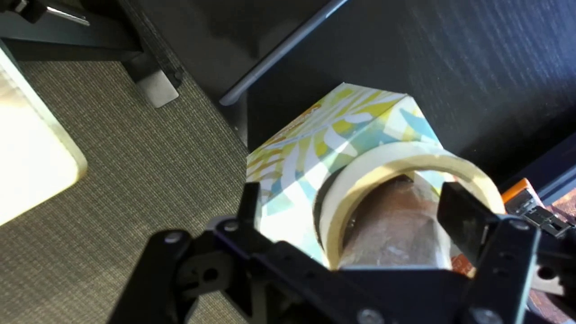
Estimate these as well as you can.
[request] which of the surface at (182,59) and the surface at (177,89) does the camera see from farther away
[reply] the surface at (177,89)
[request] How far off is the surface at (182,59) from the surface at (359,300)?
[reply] 25.5 cm
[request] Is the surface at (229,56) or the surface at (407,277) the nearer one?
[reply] the surface at (407,277)
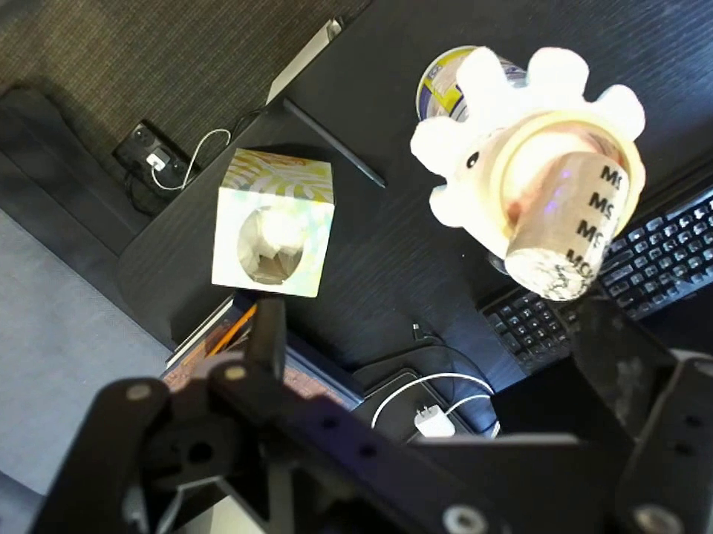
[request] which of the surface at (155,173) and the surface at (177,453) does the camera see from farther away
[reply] the surface at (155,173)
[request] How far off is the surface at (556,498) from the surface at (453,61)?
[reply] 54.8 cm
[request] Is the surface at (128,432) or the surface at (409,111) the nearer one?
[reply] the surface at (128,432)
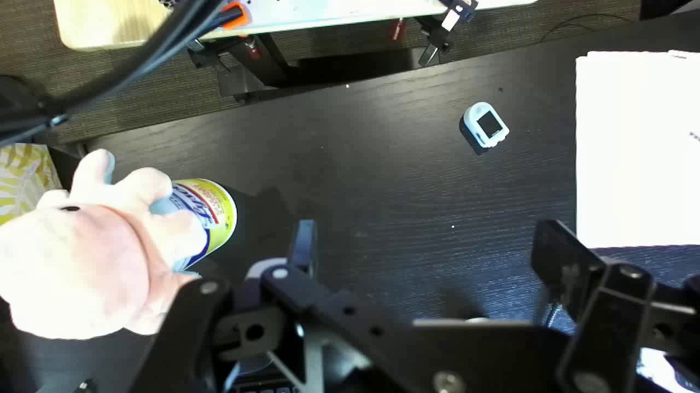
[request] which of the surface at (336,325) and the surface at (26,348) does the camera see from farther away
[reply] the surface at (26,348)
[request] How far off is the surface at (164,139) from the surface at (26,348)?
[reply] 38.0 cm
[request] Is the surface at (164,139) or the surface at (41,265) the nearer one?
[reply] the surface at (41,265)
